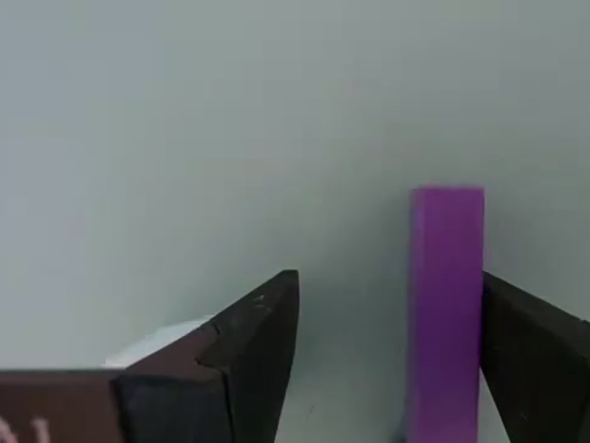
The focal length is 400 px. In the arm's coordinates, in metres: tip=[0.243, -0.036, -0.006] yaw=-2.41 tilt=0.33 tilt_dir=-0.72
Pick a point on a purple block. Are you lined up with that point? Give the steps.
Purple block: pixel (446, 308)
Where the gripper would land: (381, 292)
Offset right in the image: about 0.014 m
Offset up in the image: about 0.001 m
Image right, in the arm's axes = (cos(yaw), sin(yaw)) = (cos(-2.41), sin(-2.41)) = (-0.744, -0.668)
Image up, in the arm's axes = (-sin(yaw), cos(yaw)) = (0.668, -0.744)
Move = offset right * image right + offset up * image up = 0.014 * (-0.744, -0.668) + 0.001 * (0.668, -0.744) = (-0.010, -0.010) m
Target = tip + move = (0.243, -0.036) + (-0.010, -0.010) = (0.233, -0.046) m
Distance to move = sqrt((-0.010)^2 + (-0.010)^2) = 0.014 m
Lined up (within 0.02 m)? 0.014 < 0.02, so yes
